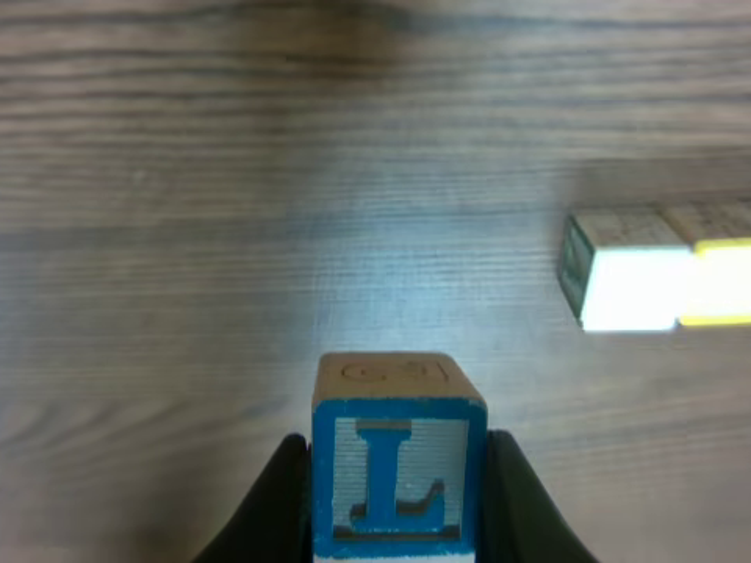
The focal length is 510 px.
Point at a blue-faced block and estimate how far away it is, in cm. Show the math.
Position in the image: (398, 404)
Endpoints: (313, 457), (482, 457)
Span in pixels = 482 - 313 = 169 px
Actual span ≈ 2.8 cm
Depth = focal length × actual span / span in pixels = 510 × 2.8 / 169 = 8.4 cm
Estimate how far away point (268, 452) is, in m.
0.256
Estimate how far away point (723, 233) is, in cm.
16.1
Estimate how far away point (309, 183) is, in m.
0.175
